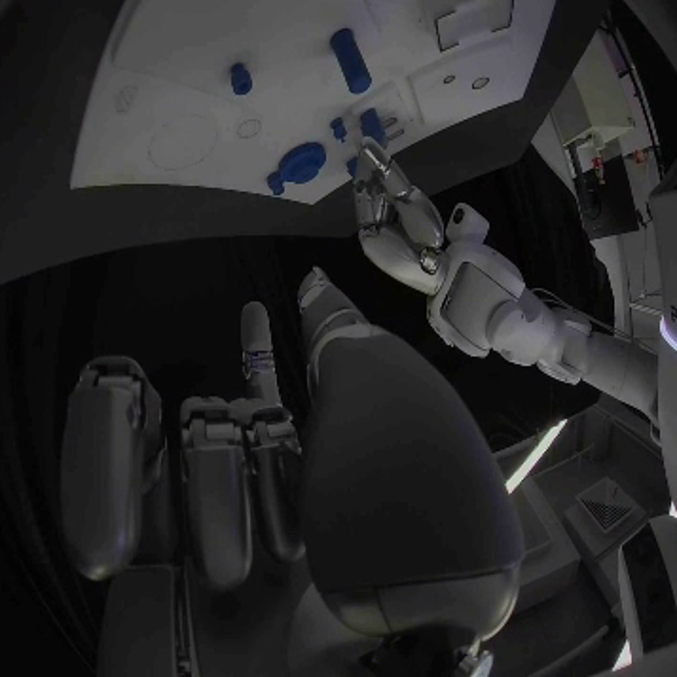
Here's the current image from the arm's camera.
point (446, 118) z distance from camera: 0.30 meters
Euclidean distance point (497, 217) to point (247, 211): 1.22 meters
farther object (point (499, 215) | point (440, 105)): point (499, 215)
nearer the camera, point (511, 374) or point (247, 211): point (247, 211)
